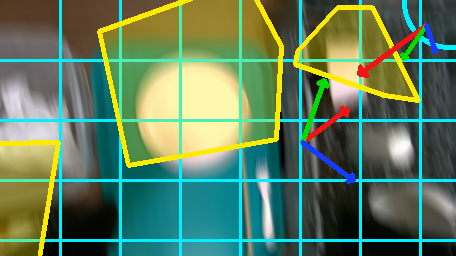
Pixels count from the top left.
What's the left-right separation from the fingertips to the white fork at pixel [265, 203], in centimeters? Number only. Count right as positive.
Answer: +6.9
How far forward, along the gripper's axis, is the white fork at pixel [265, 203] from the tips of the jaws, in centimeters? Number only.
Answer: 25.7
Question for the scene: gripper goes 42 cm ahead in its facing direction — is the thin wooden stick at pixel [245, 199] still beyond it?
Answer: no
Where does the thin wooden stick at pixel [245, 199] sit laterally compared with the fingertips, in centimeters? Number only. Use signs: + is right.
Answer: +3.1
